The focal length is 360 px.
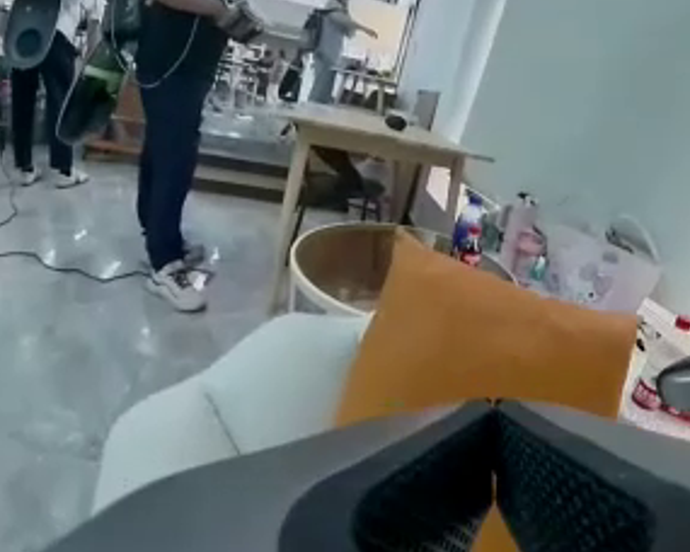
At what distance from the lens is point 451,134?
6.363ft

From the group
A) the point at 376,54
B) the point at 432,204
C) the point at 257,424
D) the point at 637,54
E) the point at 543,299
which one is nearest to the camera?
the point at 543,299

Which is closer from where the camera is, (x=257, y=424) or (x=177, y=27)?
(x=257, y=424)

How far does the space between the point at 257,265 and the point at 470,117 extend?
4.397ft

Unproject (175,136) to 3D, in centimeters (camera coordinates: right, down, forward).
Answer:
(-63.3, -47.0, 131.4)

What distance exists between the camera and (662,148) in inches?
25.19

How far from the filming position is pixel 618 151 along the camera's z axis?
796 millimetres

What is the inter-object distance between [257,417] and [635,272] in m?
0.907

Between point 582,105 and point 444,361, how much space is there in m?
1.061

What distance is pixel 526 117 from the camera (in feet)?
4.196

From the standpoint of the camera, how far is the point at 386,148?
1181 millimetres

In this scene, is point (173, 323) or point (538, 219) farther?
point (173, 323)

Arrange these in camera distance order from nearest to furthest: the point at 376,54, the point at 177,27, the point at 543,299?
the point at 543,299 < the point at 177,27 < the point at 376,54

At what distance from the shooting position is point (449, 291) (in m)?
0.457

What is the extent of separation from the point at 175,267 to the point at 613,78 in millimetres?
1667

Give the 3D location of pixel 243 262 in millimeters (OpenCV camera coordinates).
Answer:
(-479, -57, 1824)

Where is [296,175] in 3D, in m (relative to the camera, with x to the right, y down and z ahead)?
(-0.172, -0.331, 1.256)

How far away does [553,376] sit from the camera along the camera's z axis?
0.398 m

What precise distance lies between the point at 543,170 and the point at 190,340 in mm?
1372

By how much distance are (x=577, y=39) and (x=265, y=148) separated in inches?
101.21

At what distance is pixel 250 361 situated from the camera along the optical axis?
1.842 feet

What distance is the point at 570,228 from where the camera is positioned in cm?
87.6

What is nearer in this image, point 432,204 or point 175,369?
point 175,369
